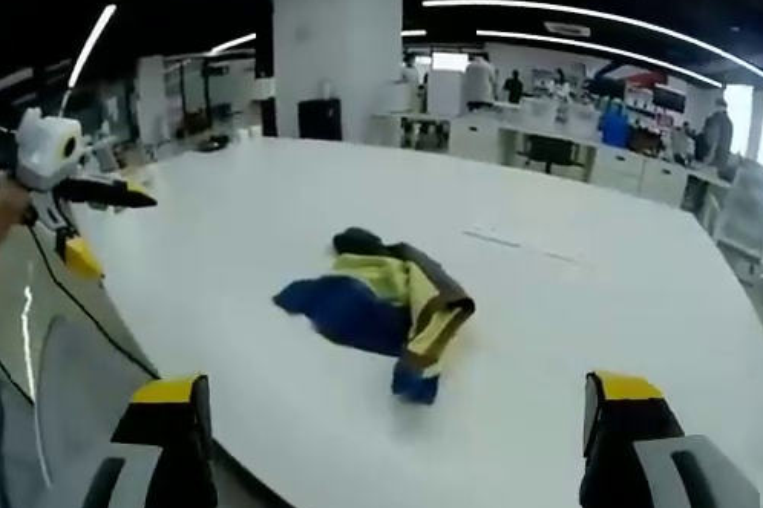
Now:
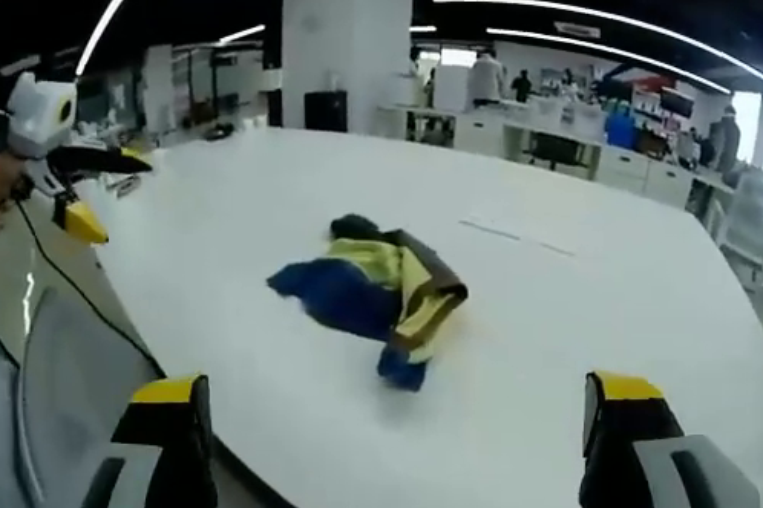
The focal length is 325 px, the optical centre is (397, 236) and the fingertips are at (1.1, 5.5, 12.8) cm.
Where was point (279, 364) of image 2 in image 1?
[292, 384]
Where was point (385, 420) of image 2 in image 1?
[398, 434]
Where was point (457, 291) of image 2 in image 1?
[464, 305]
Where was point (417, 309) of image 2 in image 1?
[427, 325]
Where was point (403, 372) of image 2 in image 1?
[416, 388]
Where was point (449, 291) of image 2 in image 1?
[457, 305]
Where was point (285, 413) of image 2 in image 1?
[301, 432]
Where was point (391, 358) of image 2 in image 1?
[404, 376]
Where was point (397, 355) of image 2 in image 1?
[410, 372]
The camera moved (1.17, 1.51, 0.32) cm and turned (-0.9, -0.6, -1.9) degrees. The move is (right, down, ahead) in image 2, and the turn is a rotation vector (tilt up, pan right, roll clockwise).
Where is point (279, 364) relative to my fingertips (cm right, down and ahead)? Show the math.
Match in image 1: (292, 384)
Lens distortion: significant, but it mostly cancels in the depth
Corrected for the turn = (292, 384) rotated by (0.9, 0.6, 1.9) degrees = (292, 374)
Disparity in x = 292 - 279 = 13 px
Pixels from centre = 292 - 397 = -105 px
Depth = (focal length * move right - pixels from centre * move ahead) / disparity = (325 * 1.17 - (-105) * 0.32) / 13 = (380.25 - (-33.6)) / 13 = 413.85 / 13 = 31.8 cm
Right of the camera: about -12.8 cm
Down from the camera: about 14.0 cm
Offset = (right, down, depth) - fingertips = (-12.8, 14.0, 31.8) - (1.1, 5.5, 12.8) = (-13.9, 8.5, 19.0) cm
Would the fingertips close on that exact spot? no
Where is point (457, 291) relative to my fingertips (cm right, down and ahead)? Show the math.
Match in image 1: (464, 305)
Lens distortion: too large to triangulate
Estimated depth: about 38.3 cm
Right of the camera: about 7.3 cm
Down from the camera: about 6.6 cm
Offset = (right, down, depth) - fingertips = (7.3, 6.6, 38.3) - (1.1, 5.5, 12.8) = (6.2, 1.1, 25.5) cm
Would the fingertips close on that exact spot? no
